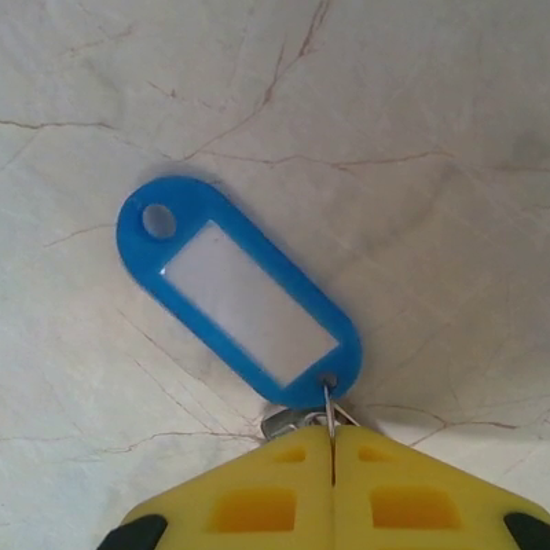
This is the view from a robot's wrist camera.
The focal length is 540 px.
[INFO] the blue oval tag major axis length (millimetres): 49
